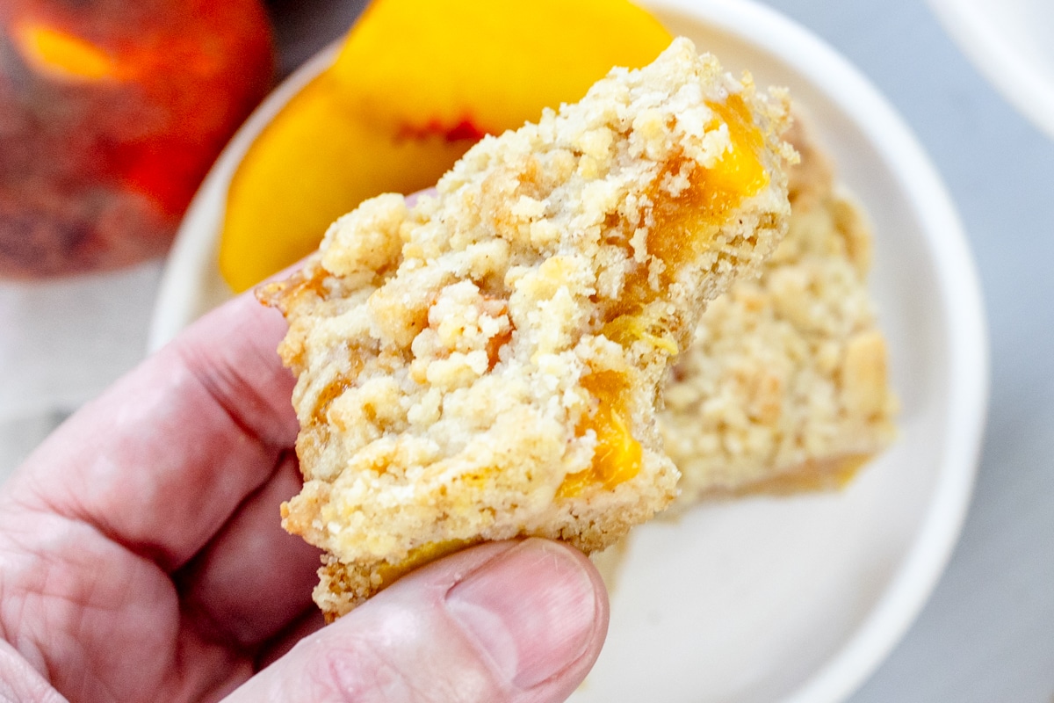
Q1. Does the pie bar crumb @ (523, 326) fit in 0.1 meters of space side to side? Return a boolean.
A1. true

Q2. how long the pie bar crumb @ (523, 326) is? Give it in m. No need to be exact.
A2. Probably 0.09 meters.

